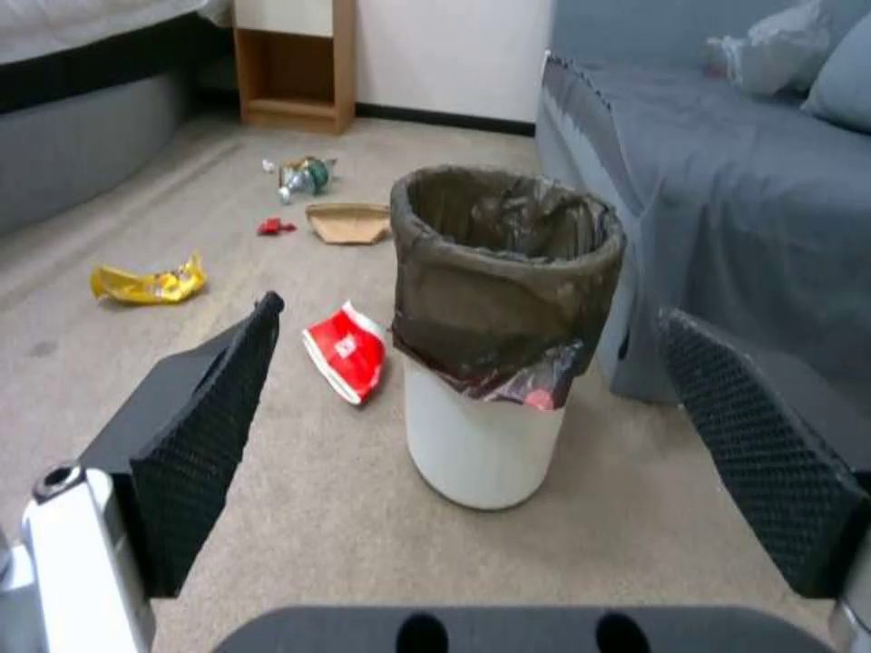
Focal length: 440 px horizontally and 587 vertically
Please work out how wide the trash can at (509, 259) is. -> 21.1 centimeters
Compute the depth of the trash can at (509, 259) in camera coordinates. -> 38.3 centimeters
